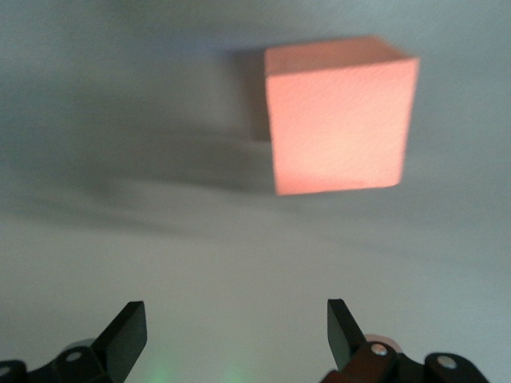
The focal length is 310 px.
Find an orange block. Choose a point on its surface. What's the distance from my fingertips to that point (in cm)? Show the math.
Where the fingertips would meet: at (237, 305), depth ≈ 16.4 cm
Orange block: at (339, 95), depth ≈ 12.1 cm
Ahead = object depth - fingertip depth = 12.1 - 16.4 = -4.3 cm
Right of the fingertips ≈ 4.3 cm
Down from the fingertips ≈ -9.8 cm
Total distance = √(ahead² + right² + down²) = √((-4.3)² + 4.3² + (-9.8)²) = 11.5 cm
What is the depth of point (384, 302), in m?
0.301
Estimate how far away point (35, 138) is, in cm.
20.6
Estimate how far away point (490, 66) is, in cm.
17.3
